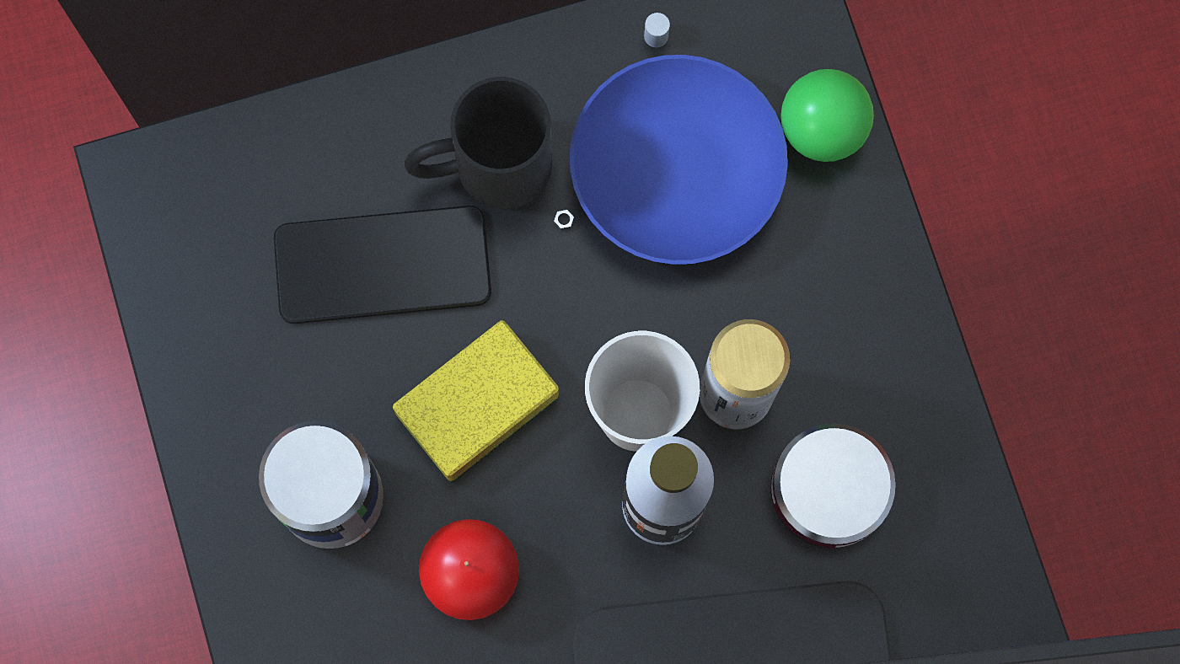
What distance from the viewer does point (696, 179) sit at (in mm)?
1599

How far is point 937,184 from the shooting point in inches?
88.99

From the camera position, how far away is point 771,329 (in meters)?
1.444

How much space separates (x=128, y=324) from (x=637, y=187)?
0.382 metres

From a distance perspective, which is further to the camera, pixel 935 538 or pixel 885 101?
pixel 885 101

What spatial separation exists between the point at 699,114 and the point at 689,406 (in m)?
0.249

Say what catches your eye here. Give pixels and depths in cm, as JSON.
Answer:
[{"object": "nut", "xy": [566, 214], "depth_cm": 159.1}, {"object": "mug", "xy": [494, 140], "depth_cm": 160.4}]

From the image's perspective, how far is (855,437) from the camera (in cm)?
152.8

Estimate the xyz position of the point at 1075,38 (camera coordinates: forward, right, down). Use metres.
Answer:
(2.295, 0.511, -0.309)

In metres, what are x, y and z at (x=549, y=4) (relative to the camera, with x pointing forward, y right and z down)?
(2.223, -0.041, -0.333)

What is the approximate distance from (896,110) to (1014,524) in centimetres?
81.3

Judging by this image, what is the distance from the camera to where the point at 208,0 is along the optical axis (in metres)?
1.951

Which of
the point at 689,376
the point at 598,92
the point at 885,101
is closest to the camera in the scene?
the point at 689,376

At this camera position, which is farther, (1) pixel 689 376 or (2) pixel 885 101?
(2) pixel 885 101

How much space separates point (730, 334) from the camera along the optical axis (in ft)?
4.730

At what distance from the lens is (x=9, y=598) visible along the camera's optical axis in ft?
7.098

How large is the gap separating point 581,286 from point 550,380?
8.7 cm

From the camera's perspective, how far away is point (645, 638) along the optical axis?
1.523 meters
